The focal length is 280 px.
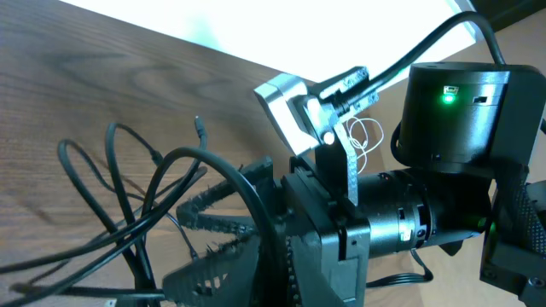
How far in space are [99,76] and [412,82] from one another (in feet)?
1.378

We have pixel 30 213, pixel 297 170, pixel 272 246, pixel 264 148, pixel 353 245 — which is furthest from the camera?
pixel 264 148

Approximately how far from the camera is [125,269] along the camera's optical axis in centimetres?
35.3

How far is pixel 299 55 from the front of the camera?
669 millimetres

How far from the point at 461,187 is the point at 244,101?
46.8 centimetres

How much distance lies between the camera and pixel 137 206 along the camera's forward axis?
15.24 inches

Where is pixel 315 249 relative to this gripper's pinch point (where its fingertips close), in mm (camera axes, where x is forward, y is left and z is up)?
(37, -20, -12)

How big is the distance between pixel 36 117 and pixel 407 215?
0.420 m

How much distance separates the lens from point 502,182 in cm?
15.4

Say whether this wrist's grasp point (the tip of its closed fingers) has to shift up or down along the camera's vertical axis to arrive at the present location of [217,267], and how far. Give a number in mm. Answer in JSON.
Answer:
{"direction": "down", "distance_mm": 22}

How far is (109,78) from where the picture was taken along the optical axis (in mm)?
412

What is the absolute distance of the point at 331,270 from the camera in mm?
137

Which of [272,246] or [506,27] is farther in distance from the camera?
[506,27]

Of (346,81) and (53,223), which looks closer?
(346,81)

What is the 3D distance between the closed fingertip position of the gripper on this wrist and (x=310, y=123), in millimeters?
70

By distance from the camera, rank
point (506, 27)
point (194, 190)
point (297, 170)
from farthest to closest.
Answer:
1. point (506, 27)
2. point (194, 190)
3. point (297, 170)

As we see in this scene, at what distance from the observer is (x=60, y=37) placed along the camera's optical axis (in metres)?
0.383

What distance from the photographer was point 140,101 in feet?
1.424

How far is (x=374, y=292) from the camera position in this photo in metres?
0.698

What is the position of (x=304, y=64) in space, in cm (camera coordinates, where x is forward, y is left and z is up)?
(71.2, -7.7, 23.0)

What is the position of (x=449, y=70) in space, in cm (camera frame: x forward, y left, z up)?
(14.7, -9.3, 4.5)

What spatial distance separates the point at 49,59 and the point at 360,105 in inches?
16.57

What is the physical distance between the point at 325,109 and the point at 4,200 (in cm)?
36.2

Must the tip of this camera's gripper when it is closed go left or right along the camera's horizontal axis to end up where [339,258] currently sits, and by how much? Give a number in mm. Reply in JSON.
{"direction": "right", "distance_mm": 34}

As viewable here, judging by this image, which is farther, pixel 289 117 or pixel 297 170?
pixel 297 170

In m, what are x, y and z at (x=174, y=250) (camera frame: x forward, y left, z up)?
(0.402, 0.146, -0.140)

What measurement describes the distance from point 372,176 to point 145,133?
0.358 metres
